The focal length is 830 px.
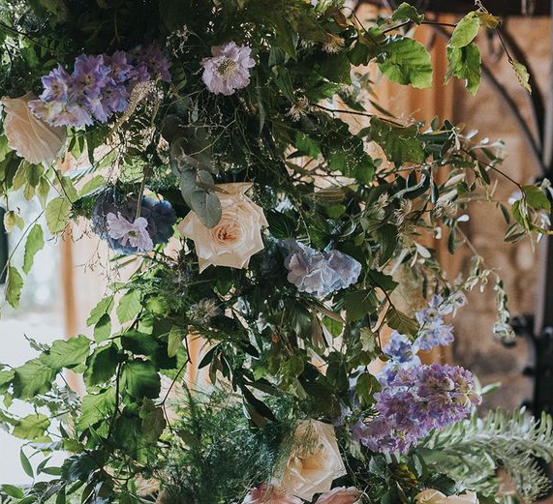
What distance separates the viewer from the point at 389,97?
2123 mm

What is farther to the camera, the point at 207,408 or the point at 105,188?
the point at 207,408

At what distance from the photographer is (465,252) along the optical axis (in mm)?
3299

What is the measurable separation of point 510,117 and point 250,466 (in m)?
2.76

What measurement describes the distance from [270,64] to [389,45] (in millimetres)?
126

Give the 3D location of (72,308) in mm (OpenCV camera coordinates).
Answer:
(-597, 164, 2407)

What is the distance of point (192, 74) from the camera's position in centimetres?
80

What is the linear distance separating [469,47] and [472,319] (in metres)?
2.65

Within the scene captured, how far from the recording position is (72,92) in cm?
71

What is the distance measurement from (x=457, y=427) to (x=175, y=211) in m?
0.55

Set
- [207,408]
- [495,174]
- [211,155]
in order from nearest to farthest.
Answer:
[211,155] → [207,408] → [495,174]

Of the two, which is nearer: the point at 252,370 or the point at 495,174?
the point at 252,370

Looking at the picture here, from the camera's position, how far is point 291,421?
35.2 inches

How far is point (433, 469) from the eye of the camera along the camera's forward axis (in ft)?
3.21

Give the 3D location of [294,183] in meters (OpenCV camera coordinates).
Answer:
(0.02, -0.07, 0.89)

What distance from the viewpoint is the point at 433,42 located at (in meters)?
1.96

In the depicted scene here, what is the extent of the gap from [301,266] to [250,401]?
6.1 inches

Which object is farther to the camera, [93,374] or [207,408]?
[207,408]

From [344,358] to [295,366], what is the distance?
73 millimetres

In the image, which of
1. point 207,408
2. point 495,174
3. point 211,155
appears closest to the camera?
point 211,155

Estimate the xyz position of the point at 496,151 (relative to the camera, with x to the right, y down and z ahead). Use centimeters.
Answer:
(28, -13, 105)

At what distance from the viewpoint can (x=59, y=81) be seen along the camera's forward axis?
704 millimetres

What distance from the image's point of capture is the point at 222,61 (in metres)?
0.72
